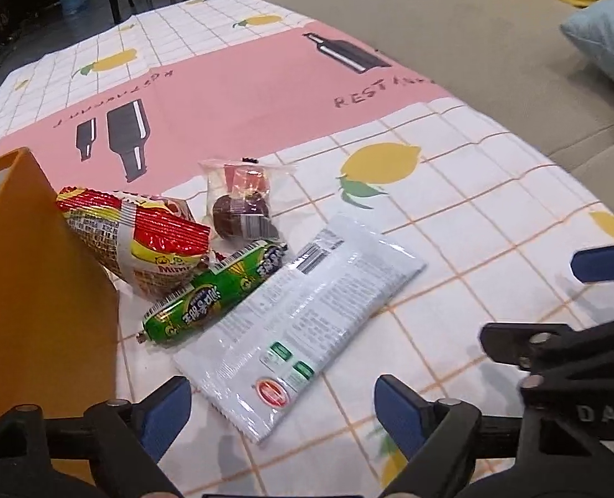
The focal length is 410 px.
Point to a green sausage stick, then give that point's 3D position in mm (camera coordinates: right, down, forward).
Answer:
(214, 292), at (-48, 22, 210)

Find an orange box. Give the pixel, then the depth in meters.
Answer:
(25,302), 0.133 meters

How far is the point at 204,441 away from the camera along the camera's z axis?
0.579 ft

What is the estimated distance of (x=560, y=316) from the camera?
203mm

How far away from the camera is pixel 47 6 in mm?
3707

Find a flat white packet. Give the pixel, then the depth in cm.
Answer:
(302, 325), 20.3 cm

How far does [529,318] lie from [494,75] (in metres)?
0.327

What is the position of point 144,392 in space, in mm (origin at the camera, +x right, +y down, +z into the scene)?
(-85, 74, 195)

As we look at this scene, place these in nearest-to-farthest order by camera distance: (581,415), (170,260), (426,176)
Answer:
(581,415) < (170,260) < (426,176)

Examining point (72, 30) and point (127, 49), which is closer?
point (127, 49)

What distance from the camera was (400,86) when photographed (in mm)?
377

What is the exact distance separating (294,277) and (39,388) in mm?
140

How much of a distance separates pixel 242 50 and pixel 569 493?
557mm

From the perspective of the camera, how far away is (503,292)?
0.218 m

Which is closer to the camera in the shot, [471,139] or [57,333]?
[57,333]

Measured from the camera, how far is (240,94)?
1.326 ft

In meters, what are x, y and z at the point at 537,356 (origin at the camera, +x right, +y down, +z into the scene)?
(0.080, 0.035, 0.124)

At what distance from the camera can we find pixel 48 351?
0.141 m

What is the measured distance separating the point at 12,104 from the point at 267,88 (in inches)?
19.20

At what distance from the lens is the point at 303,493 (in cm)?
15.8
